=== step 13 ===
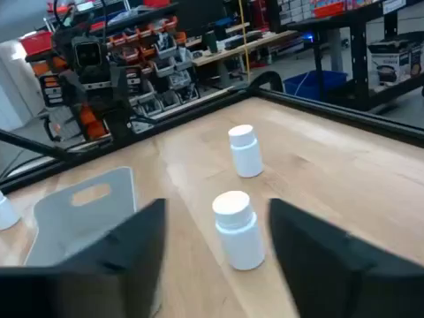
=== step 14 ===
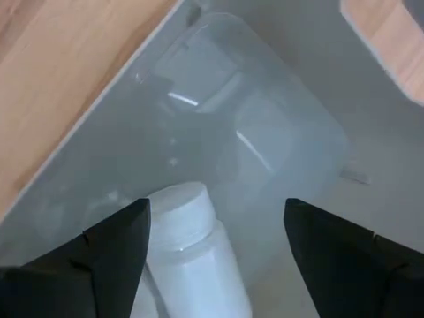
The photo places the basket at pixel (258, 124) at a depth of 0.5 ft.
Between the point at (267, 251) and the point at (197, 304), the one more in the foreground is the point at (197, 304).
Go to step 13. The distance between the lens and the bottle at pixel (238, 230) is 0.9 ft.
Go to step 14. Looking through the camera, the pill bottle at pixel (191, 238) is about 0.4 ft away.
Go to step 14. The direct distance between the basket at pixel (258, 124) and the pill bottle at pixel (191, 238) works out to 0.2 ft.
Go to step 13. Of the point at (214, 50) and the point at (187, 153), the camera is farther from the point at (214, 50).
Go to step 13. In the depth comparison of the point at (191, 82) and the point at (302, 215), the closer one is the point at (302, 215).
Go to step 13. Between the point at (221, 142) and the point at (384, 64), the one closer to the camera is the point at (221, 142).
